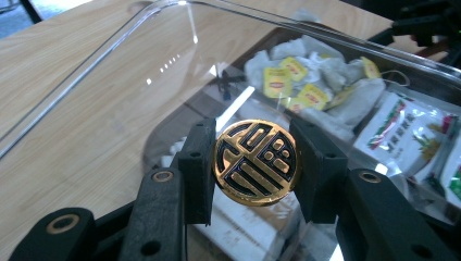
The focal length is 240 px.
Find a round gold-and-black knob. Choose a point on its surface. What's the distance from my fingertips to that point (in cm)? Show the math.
Where the fingertips would meet: pixel (250, 146), depth ≈ 11.4 cm
Round gold-and-black knob: pixel (257, 162), depth ≈ 9.5 cm
Forward = object depth - fingertip depth = 9.5 - 11.4 = -1.9 cm
Right of the fingertips ≈ 0.1 cm
Down from the fingertips ≈ 0.5 cm
Distance = √(forward² + right² + down²) = √((-1.9)² + 0.1² + 0.5²) = 2.0 cm
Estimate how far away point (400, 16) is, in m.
0.319
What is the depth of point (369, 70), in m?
0.237
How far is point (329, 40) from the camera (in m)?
0.268
